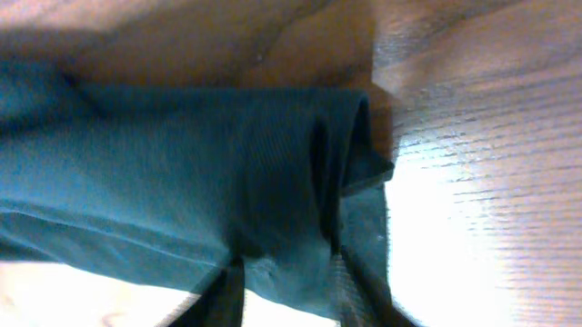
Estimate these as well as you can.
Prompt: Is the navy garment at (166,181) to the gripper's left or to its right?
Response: left

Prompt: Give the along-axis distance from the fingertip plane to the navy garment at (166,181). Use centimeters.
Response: 1.6 centimetres

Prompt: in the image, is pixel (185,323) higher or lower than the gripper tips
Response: lower

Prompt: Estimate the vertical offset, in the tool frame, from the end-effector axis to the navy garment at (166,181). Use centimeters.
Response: 2.4 centimetres up

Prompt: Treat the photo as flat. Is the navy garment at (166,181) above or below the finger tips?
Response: above

